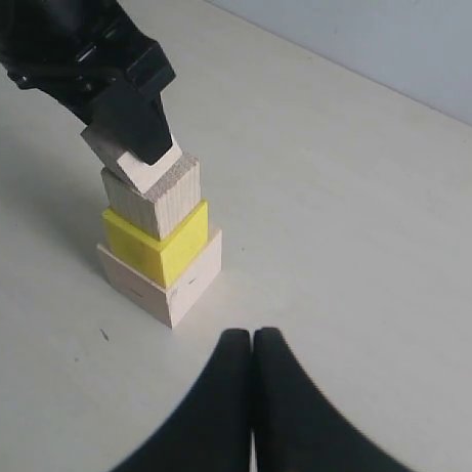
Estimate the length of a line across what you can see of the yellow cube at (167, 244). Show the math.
Physical span ~ 8.0 cm
Opposite edges: (111, 249), (206, 242)
Span in the image = sqrt((206 - 111)**2 + (249 - 242)**2) = 95 px
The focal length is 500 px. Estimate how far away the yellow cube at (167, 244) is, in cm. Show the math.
Depth = focal length * physical span / span in the image = 500 * 8.0 / 95 = 42.1 cm
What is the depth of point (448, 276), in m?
0.538
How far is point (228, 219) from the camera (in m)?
0.565
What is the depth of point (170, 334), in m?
0.488
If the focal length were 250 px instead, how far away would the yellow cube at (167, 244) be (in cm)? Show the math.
Depth = focal length * physical span / span in the image = 250 * 8.0 / 95 = 21.1 cm
